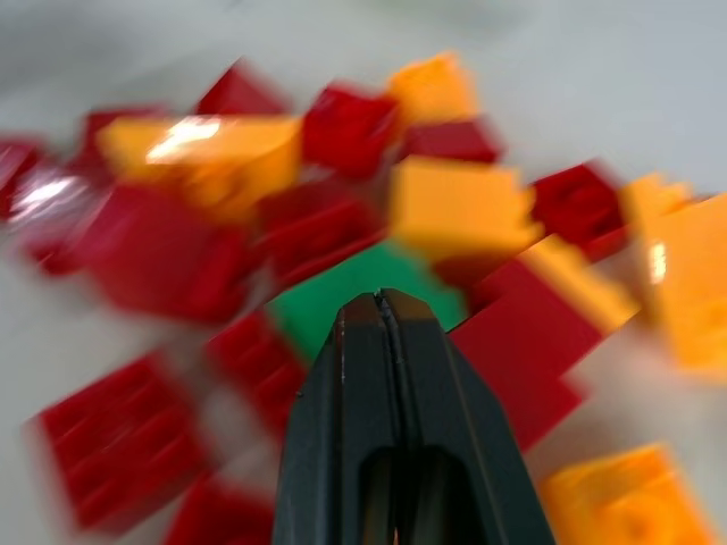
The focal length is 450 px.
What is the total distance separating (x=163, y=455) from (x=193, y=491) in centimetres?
1.1

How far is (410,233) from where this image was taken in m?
0.133

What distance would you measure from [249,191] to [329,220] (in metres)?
0.034

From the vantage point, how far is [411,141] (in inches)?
6.41

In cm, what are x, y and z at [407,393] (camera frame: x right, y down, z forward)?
(0.7, 1.7, 6.2)

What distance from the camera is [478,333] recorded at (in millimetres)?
114

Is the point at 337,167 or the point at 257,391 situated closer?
the point at 257,391

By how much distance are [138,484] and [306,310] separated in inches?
2.12

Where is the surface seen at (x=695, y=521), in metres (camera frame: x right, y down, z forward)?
(0.074, 0.055, 0.097)

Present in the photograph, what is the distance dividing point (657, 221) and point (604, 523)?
0.094m

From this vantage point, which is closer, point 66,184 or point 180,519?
point 180,519

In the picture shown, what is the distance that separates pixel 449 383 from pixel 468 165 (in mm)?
112

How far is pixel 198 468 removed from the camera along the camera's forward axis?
10.5 centimetres

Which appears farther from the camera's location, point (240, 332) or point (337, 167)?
point (337, 167)

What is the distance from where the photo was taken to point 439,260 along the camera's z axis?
0.141 meters

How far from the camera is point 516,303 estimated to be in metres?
0.120

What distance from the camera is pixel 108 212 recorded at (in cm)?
11.9

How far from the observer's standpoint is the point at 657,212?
14.3 centimetres

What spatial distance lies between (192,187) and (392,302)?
0.298 feet

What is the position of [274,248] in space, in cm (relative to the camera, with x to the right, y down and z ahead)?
(-2.4, -0.7, 12.9)

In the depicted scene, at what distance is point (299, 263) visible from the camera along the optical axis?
13.1 centimetres
